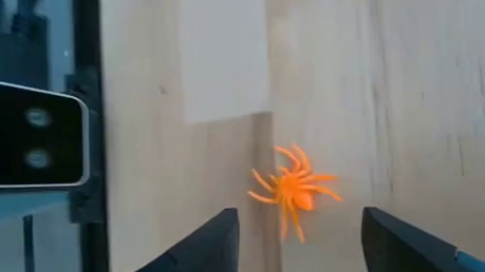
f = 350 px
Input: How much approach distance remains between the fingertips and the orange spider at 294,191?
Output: 24 millimetres
